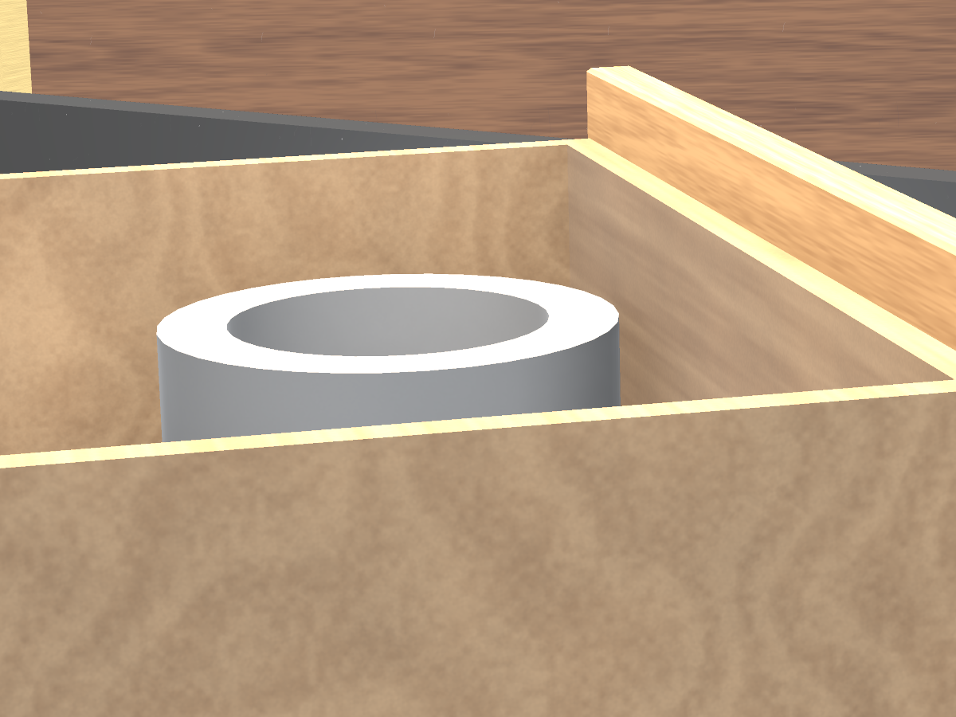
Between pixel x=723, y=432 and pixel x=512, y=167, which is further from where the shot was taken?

pixel x=512, y=167

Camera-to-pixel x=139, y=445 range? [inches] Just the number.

19.1

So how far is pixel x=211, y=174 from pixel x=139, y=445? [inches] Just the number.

10.9

